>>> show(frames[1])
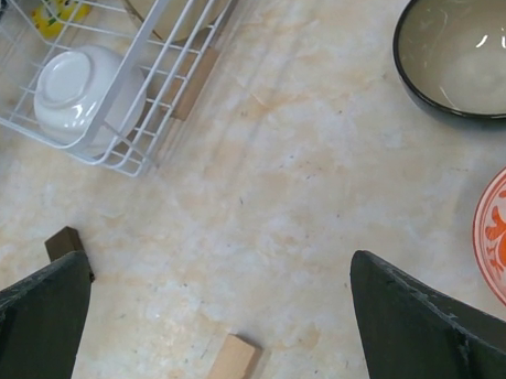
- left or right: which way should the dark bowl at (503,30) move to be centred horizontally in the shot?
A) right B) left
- B
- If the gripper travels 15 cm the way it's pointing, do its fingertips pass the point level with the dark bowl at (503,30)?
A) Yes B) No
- B
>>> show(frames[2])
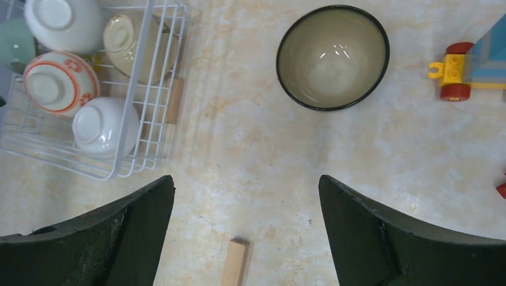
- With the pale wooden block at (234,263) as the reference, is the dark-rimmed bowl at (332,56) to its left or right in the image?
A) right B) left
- A
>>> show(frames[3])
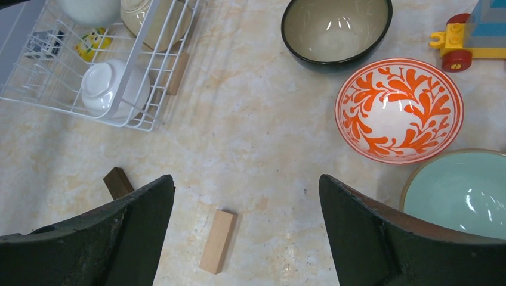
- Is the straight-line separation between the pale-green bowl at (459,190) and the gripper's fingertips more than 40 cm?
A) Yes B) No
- B
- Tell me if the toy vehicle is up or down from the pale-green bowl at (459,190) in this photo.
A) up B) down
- A
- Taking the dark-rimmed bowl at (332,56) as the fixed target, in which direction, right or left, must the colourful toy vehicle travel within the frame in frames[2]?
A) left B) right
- A
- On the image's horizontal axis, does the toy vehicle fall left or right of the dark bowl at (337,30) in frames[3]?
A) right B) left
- A
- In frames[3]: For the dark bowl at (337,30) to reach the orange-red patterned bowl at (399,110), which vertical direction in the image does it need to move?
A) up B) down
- B
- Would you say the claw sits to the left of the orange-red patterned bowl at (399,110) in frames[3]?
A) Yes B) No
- A
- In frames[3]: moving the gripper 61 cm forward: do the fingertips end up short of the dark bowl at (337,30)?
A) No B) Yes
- A
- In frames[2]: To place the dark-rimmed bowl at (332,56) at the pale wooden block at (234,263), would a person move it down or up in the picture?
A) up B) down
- B
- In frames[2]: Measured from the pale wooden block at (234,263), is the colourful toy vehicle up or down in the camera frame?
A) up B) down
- A
